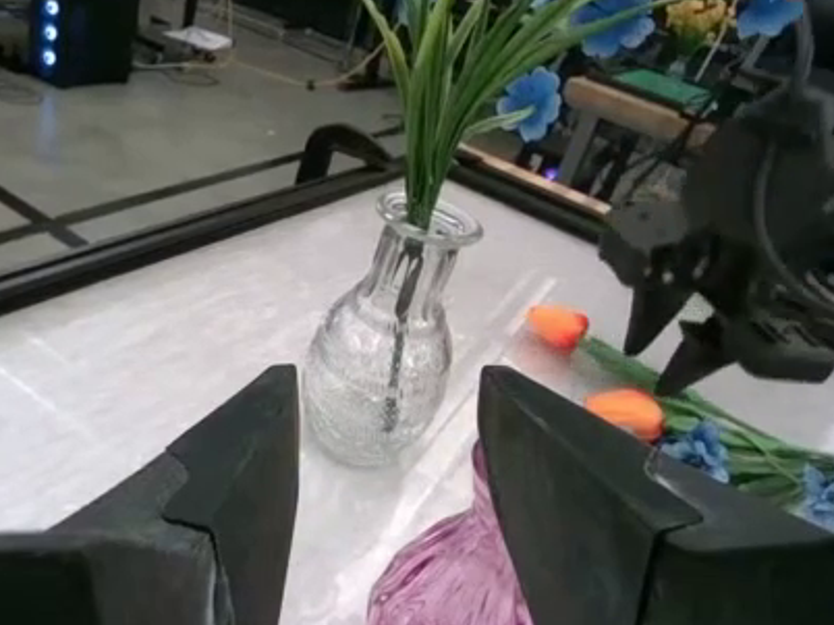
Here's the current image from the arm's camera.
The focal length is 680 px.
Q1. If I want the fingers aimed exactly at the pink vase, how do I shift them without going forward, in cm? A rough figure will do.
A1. Right: 3 centimetres; down: 12 centimetres

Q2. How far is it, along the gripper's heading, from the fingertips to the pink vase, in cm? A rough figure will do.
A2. ~7 centimetres

